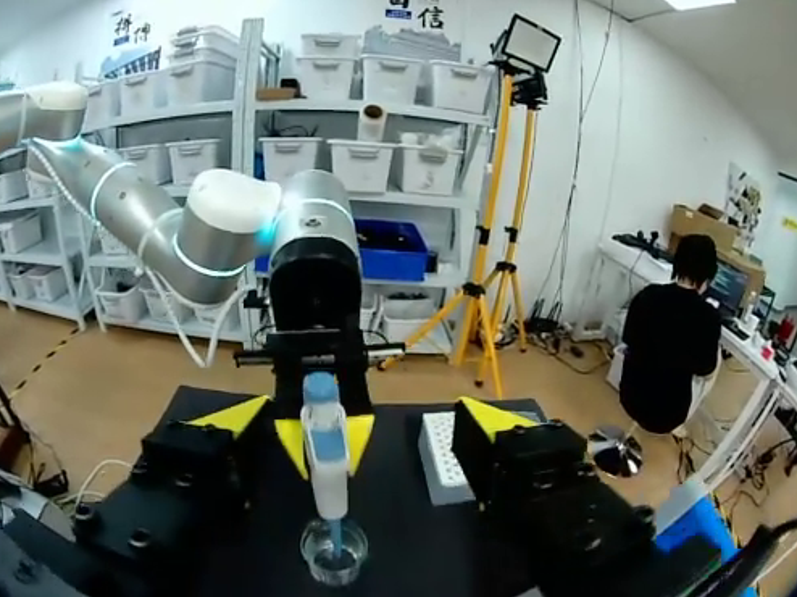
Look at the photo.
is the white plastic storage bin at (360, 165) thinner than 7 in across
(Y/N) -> N
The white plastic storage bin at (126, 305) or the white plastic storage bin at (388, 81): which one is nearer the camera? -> white plastic storage bin at (388, 81)
